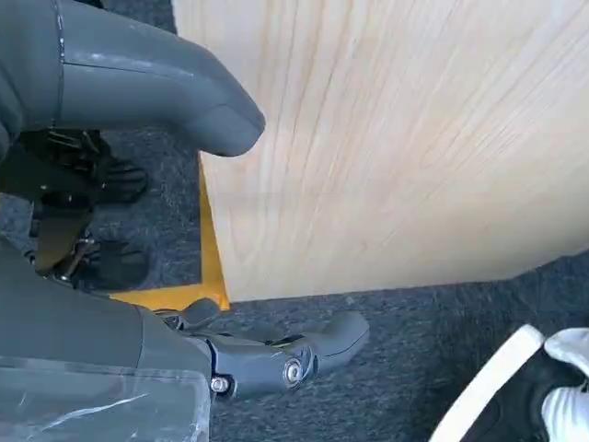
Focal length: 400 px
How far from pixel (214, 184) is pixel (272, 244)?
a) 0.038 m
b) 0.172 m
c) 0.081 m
b) 0.172 m
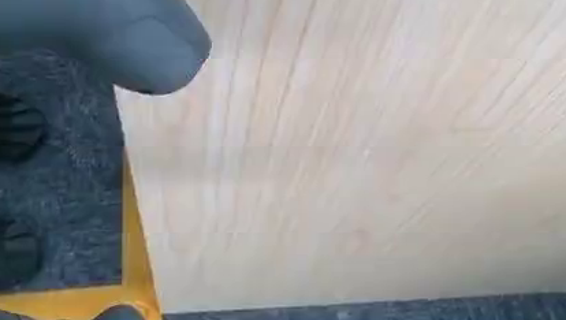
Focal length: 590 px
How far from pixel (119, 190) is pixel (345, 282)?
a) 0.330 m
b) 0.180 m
a) 0.330 m
